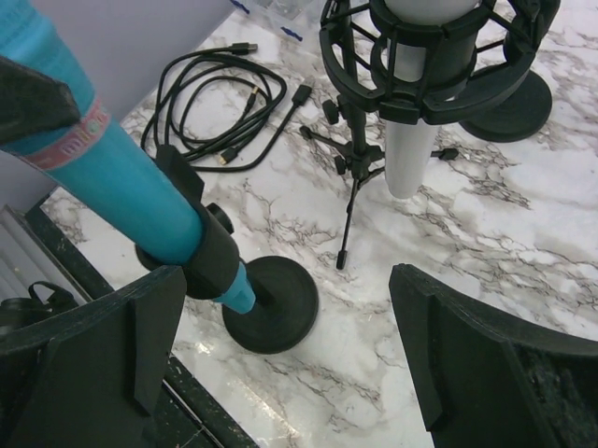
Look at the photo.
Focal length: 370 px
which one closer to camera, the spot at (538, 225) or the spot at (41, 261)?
spot at (538, 225)

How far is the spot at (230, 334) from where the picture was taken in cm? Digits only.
40.6

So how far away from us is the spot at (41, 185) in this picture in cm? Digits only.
57.4

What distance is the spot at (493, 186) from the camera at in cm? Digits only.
41.8

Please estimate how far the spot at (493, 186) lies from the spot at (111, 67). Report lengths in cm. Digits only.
56.9

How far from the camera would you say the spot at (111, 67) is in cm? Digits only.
56.0

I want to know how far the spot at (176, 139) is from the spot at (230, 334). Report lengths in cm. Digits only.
30.0

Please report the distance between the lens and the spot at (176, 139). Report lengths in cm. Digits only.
53.8

